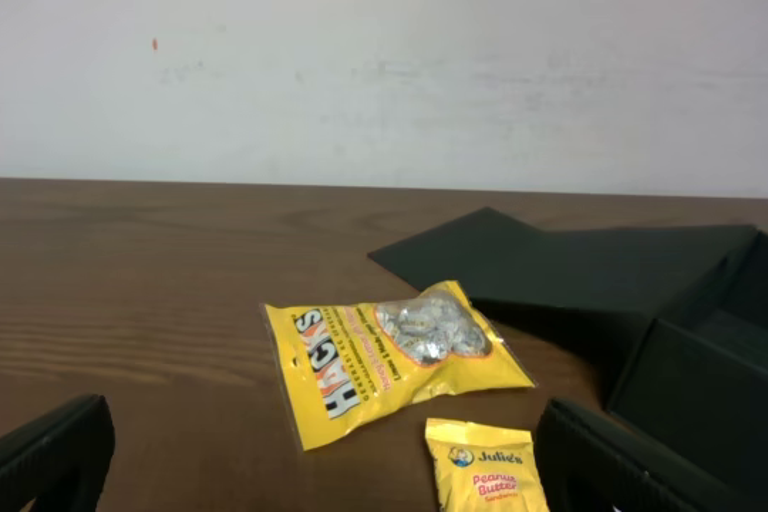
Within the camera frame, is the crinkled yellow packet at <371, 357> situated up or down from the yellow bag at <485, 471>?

Up

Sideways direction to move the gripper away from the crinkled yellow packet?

Left

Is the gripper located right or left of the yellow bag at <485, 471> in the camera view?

Left

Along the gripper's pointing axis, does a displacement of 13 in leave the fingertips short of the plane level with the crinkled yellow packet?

No

